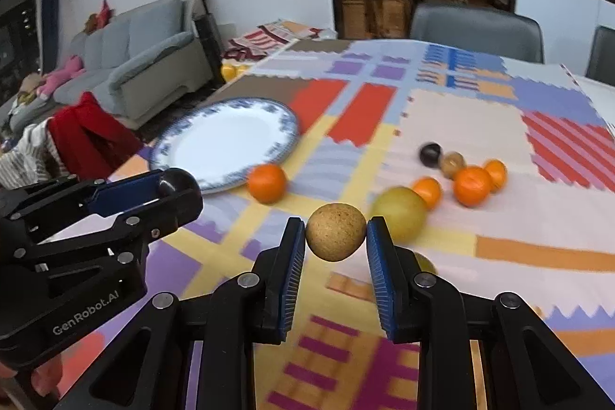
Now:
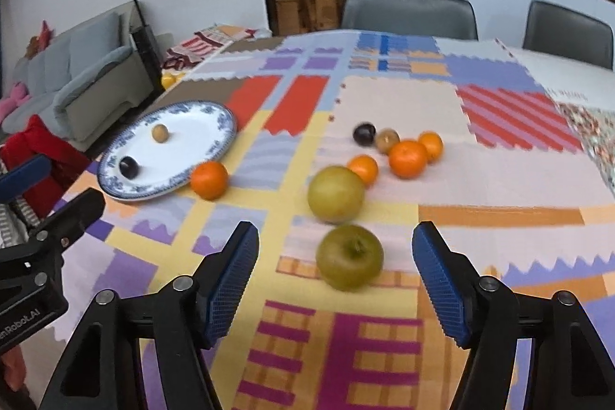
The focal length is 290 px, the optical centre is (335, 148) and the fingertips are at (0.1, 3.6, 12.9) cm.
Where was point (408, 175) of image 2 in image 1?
[470, 203]
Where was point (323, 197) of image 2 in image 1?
[386, 219]
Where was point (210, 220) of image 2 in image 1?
[263, 225]
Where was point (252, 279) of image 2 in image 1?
[301, 292]
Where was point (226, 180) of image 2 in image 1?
[284, 185]
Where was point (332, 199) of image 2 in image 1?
[395, 222]
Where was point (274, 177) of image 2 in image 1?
[334, 188]
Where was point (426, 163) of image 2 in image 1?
[489, 192]
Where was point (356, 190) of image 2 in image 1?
[419, 214]
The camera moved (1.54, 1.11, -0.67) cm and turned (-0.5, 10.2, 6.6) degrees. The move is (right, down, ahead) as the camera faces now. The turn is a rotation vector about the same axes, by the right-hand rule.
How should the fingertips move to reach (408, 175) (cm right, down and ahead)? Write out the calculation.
Same point in image 1: (470, 203)
Lens distortion: too large to triangulate
Depth by eye ≈ 28.0 cm
Right of the camera ≈ 7.2 cm
Down from the camera ≈ 2.7 cm
Offset = (right, down, depth) - fingertips = (7.2, 2.7, 28.0) - (0.1, 3.6, 12.9) = (7.1, -0.9, 15.1) cm
Is that point where the fingertips would close? no
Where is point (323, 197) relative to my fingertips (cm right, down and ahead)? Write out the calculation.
Same point in image 1: (386, 219)
Lens distortion: too large to triangulate
Depth by eye ≈ 23.2 cm
Right of the camera = (x - centre x) * depth / focal length = (323 - 335) * 23.2 / 290 = -1.0 cm
Down from the camera = (y - centre y) * depth / focal length = (197 - 148) * 23.2 / 290 = 3.9 cm
Offset = (right, down, depth) - fingertips = (-1.0, 3.9, 23.2) - (0.1, 3.6, 12.9) = (-1.1, 0.3, 10.3) cm
Is that point where the fingertips would close? no
